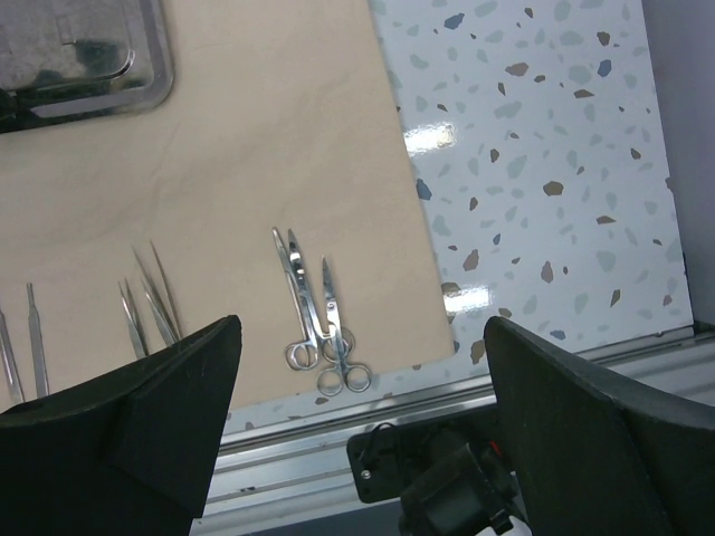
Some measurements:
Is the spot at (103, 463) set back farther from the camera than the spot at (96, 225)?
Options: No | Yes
No
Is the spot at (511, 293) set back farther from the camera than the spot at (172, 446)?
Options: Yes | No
Yes
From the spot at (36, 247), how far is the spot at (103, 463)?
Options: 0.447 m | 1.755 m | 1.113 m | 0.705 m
0.447 m
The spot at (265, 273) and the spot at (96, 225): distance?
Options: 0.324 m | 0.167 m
0.167 m
